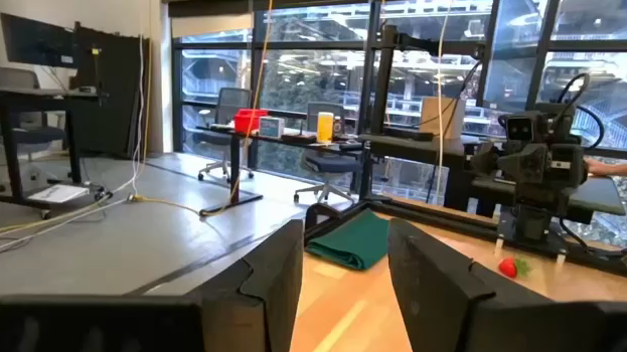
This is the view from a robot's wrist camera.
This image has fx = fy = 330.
Measure how far point x=13, y=197 and point x=498, y=20 are from each other. (in m) Reply in plain English.
Around 3.02 m, point to point.
If you measured from the camera, how much farther would point x=328, y=99 be than point x=145, y=235, in m? Reply in plain English.
Close to 1.15 m.
Ranking point x=422, y=20 and point x=13, y=197 by distance from the camera, which comes out farther? Reply in plain English.
Probably point x=422, y=20.
As seen in the photo, which lies farther from the camera: point x=188, y=86 or point x=64, y=20? Reply in plain English.
Point x=188, y=86 is the farther one.
